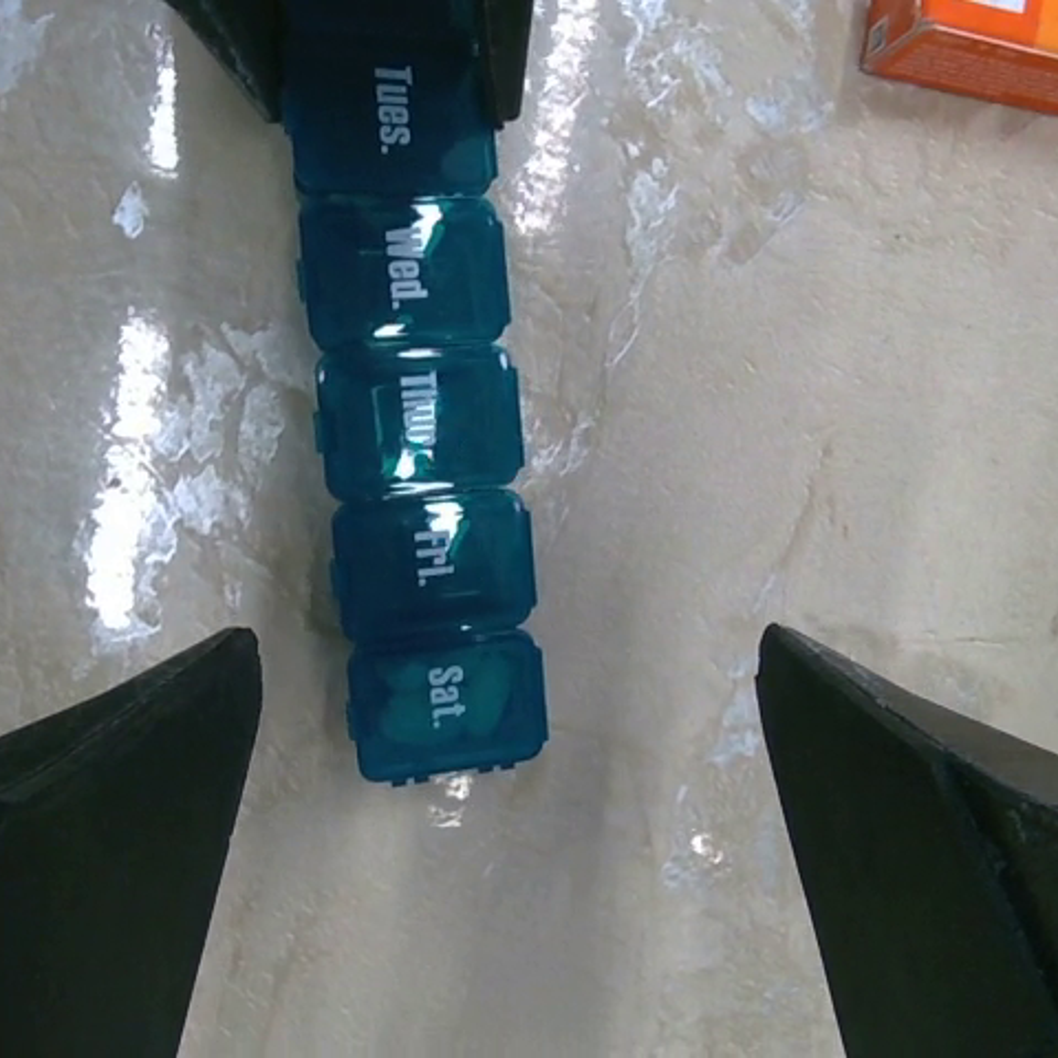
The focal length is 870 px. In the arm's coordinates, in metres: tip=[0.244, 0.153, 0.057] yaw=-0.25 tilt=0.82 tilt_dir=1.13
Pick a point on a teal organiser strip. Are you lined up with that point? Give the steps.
Teal organiser strip: at (402, 270)
Spot straight below the gripper: (481, 619)
Gap right in the image ~ -0.016 m
Gap up in the image ~ 0.069 m
Image right, in the arm's axes = (cos(yaw), sin(yaw)) = (cos(-0.25), sin(-0.25)) = (0.969, -0.247)
Image up, in the arm's axes = (-sin(yaw), cos(yaw)) = (0.247, 0.969)
Move = gap right * image right + gap up * image up = -0.016 * (0.969, -0.247) + 0.069 * (0.247, 0.969) = (0.002, 0.071) m
New position = tip + move = (0.244, 0.153) + (0.002, 0.071) = (0.246, 0.224) m
Distance to move = sqrt(0.002**2 + 0.071**2) = 0.071 m
Lined up (within 0.02 m)? 0.071 >= 0.02, so no
